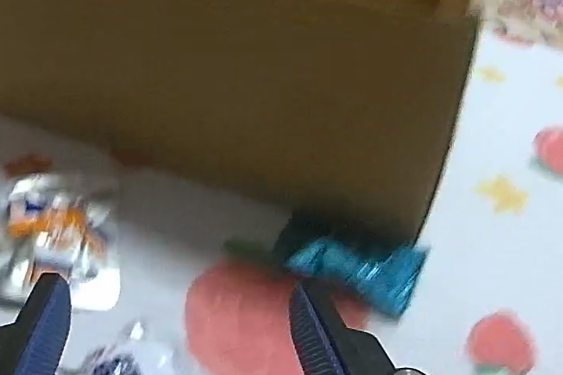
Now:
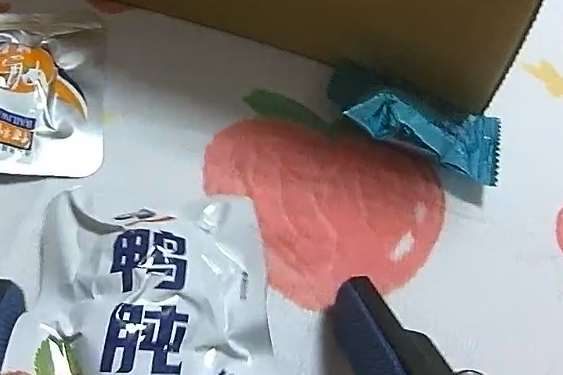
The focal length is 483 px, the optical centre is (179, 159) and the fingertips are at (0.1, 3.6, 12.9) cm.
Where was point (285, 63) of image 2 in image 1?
[254, 213]
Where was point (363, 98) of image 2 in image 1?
[302, 247]
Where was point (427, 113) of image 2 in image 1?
[354, 256]
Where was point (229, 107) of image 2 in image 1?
[208, 254]
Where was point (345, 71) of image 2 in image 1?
[296, 220]
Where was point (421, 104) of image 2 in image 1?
[350, 248]
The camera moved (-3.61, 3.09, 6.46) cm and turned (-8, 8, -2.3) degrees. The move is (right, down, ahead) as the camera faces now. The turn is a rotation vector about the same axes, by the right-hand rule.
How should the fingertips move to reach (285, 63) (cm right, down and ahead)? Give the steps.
In image 1: (254, 213)
Lens distortion: small
With the camera's turn undone = (254, 213) rotated by (8, -8, 2.3) degrees = (185, 147)
Shift in x = 185 - 285 = -100 px
Pixels from centre = 185 - 179 = 6 px
Depth = (focal length * move right - pixels from centre * move ahead) / shift = (483 * (-3.61) - 6 * 6.46) / (-100) = (-1743.63 - 38.76) / (-100) = -1782.39 / (-100) = 17.8 cm
Right of the camera ~ 4.0 cm
Down from the camera ~ -3.7 cm
Offset = (right, down, depth) - fingertips = (4.0, -3.7, 17.8) - (0.1, 3.6, 12.9) = (3.9, -7.3, 4.9) cm
Would the fingertips close on that exact spot? no
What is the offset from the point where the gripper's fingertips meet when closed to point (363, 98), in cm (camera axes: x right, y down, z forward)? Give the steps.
In image 1: (302, 247)
Lens distortion: small
With the camera's turn undone = (302, 247) rotated by (8, -8, 2.3) degrees = (229, 181)
Shift in x = 229 - 363 = -134 px
Pixels from centre = 229 - 179 = 50 px
Depth = (focal length * move right - pixels from centre * move ahead) / shift = (483 * (-3.61) - 50 * 6.46) / (-134) = (-1743.63 - 323) / (-134) = -2066.63 / (-134) = 15.4 cm
Right of the camera ~ 6.2 cm
Down from the camera ~ -2.1 cm
Offset = (right, down, depth) - fingertips = (6.2, -2.1, 15.4) - (0.1, 3.6, 12.9) = (6.1, -5.7, 2.5) cm
Would the fingertips close on that exact spot? no
